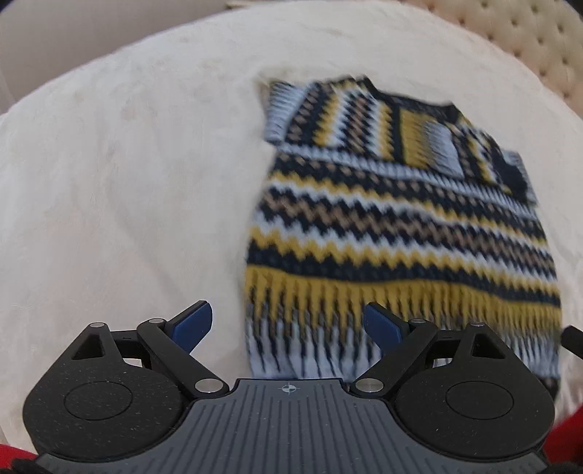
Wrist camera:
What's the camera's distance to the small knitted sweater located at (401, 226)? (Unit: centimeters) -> around 26.0 cm
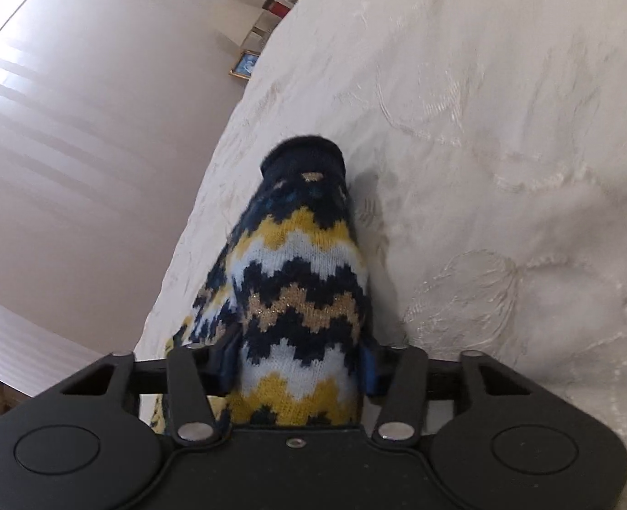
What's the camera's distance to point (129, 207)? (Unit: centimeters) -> around 119.0 cm
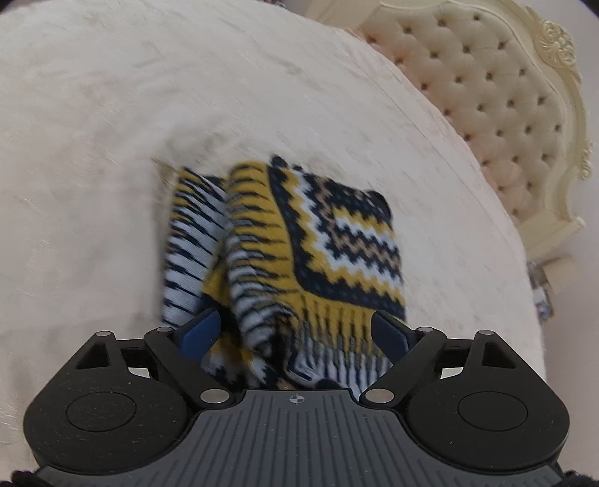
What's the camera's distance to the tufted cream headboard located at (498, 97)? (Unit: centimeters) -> around 81.4 cm
